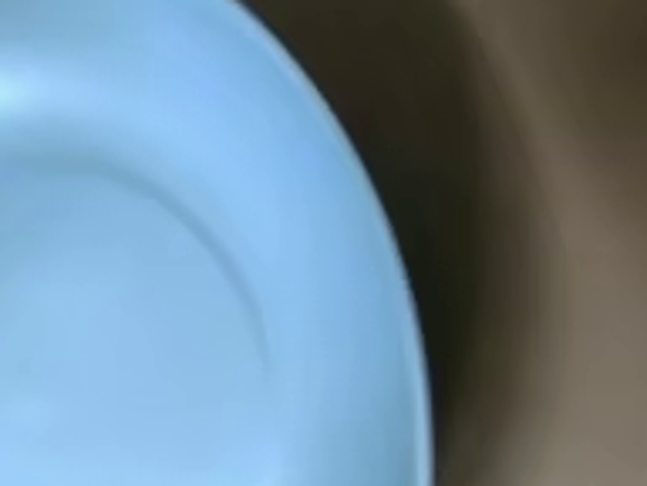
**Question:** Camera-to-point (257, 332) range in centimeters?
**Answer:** 23.3 centimetres

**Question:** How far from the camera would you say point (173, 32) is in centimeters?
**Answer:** 21.5 centimetres

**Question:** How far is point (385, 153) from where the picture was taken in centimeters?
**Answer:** 23.2 centimetres

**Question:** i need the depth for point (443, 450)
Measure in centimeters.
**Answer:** 22.1 centimetres

